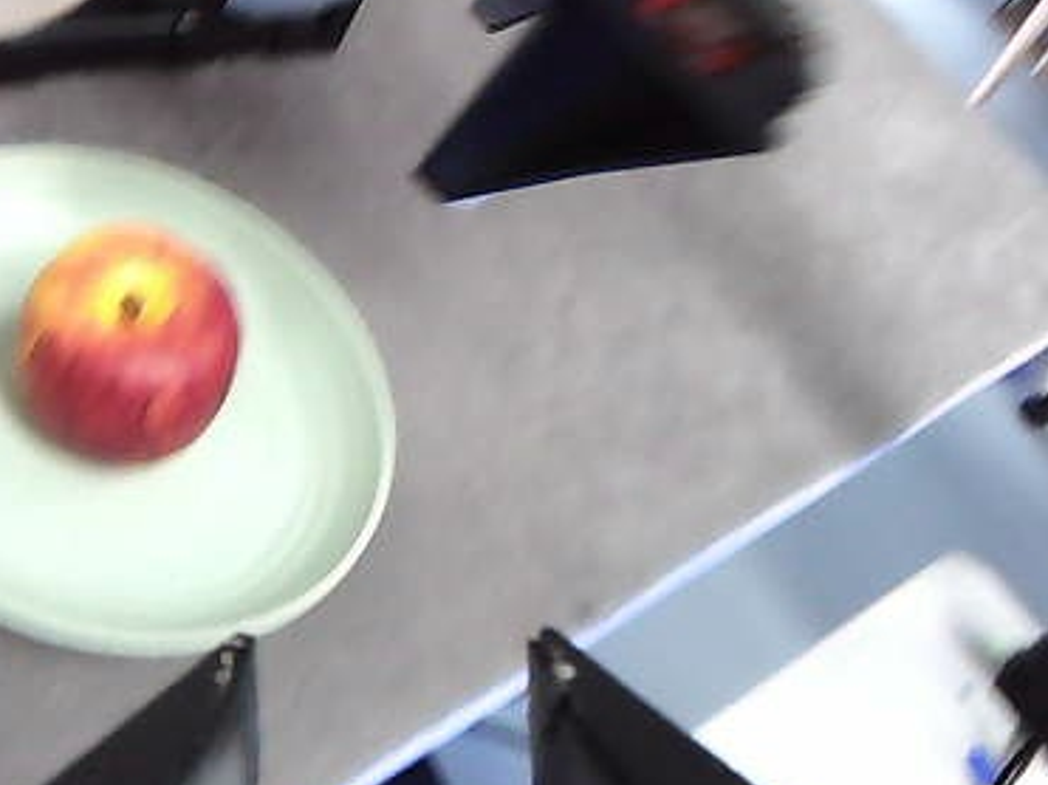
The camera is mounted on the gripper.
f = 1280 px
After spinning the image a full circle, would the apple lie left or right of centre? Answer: left
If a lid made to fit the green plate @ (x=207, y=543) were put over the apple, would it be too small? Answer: no
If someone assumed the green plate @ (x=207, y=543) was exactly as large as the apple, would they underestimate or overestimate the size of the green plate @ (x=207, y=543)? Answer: underestimate
